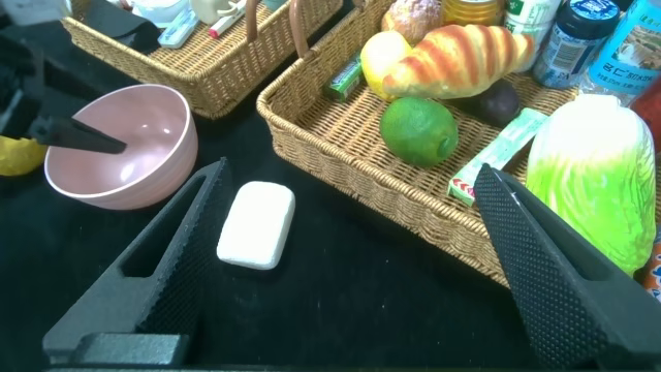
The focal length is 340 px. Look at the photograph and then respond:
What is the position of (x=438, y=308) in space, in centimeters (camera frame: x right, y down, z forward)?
(9.3, 10.1, 28.4)

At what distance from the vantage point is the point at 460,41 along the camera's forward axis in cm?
30.6

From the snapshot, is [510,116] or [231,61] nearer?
[510,116]

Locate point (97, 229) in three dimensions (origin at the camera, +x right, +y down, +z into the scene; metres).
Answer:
(-0.253, 0.045, 0.365)

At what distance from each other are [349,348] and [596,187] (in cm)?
22.1

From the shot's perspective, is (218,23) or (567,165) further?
(218,23)

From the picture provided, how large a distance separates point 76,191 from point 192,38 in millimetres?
316

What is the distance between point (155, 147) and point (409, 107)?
29.7 centimetres

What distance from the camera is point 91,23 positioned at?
52.9 centimetres

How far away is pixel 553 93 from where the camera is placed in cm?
37.7

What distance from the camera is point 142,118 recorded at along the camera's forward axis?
39.3 centimetres

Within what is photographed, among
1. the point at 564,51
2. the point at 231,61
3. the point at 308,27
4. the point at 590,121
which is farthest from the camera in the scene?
the point at 308,27

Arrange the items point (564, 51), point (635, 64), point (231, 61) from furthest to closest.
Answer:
1. point (231, 61)
2. point (564, 51)
3. point (635, 64)

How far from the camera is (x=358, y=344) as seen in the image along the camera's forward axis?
0.904 feet

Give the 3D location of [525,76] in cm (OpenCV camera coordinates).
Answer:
(23.4, -13.4, 39.7)

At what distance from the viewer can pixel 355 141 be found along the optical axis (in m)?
0.383

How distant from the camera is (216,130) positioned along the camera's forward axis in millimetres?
424

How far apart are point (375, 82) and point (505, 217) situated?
0.306 meters

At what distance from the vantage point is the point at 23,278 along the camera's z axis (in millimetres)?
342

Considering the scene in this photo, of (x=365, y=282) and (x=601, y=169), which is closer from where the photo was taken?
(x=601, y=169)

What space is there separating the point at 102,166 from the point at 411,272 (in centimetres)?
35.2

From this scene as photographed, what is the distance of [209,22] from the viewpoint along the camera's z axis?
0.527m

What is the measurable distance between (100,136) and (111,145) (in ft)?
0.043
